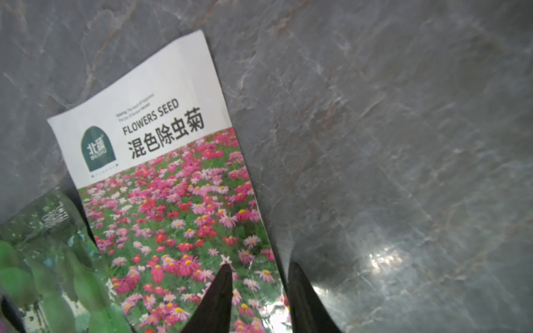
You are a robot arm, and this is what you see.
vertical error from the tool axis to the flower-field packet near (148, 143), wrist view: Up by 5.1 cm
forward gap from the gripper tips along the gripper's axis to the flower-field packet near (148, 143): 3.6 cm
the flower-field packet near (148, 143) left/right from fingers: Left by 6.4 cm
